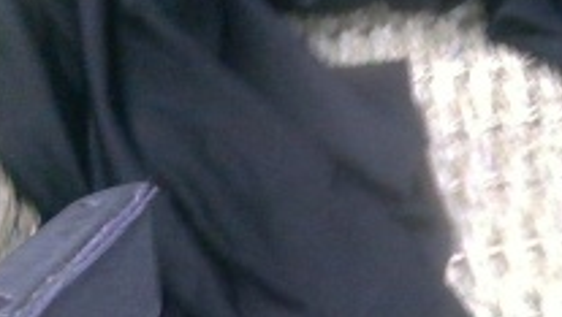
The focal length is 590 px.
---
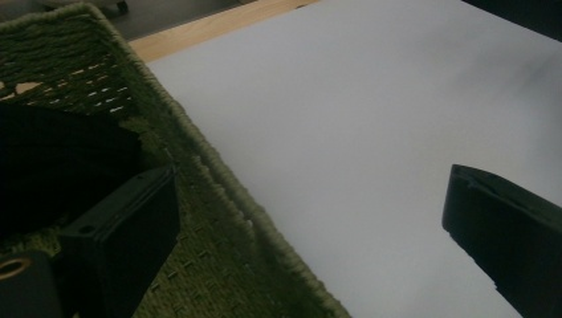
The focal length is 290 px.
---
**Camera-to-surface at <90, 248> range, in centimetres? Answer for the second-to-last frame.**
7.9

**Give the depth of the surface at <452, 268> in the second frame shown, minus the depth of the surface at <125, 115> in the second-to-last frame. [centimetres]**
7.9

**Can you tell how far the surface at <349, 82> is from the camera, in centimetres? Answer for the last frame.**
38.0

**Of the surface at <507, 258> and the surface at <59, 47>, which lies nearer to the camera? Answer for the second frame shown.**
surface at <507, 258>

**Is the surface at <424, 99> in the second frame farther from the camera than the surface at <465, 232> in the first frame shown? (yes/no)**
yes

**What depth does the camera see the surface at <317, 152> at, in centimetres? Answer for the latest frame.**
30.7

